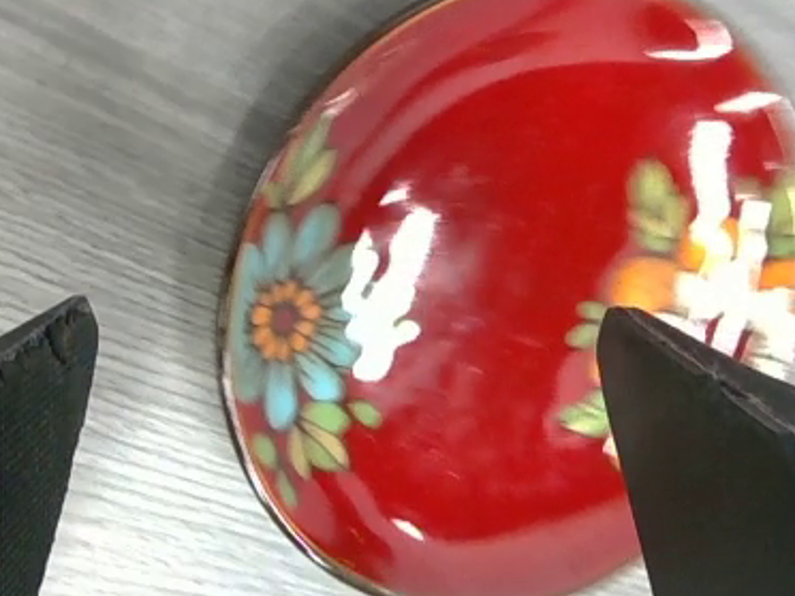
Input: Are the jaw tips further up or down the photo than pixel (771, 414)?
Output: up
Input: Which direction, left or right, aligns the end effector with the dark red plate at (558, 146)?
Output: right
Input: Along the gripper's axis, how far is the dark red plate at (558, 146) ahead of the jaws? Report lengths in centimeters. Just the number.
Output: 6.0
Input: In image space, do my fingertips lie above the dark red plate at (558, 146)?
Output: no
